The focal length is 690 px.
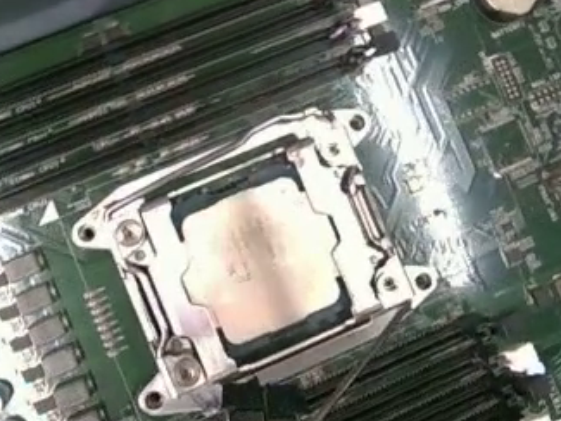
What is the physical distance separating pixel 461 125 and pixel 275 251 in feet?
0.256

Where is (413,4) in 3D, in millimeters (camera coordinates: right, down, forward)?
(45, -71, 233)

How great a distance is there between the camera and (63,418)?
0.212 meters

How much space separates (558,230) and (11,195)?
18.2cm

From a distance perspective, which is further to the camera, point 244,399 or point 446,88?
point 446,88

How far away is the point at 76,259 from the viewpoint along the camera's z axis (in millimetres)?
214

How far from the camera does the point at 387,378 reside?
0.755ft

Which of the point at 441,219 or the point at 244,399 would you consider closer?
the point at 244,399

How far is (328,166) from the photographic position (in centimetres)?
22.3

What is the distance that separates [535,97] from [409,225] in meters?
0.063

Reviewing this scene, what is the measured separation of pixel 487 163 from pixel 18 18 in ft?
0.529

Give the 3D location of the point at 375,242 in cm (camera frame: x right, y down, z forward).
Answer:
(3.0, 1.0, 22.5)

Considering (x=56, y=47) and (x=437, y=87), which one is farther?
(x=437, y=87)

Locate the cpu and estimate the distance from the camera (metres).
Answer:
[256, 256], 0.216 metres

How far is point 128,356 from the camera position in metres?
0.217

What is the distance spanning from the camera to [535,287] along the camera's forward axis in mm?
239

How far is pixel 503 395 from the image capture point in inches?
8.95

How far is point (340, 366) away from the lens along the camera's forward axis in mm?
227

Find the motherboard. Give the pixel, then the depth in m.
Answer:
(482,99), 0.237 m
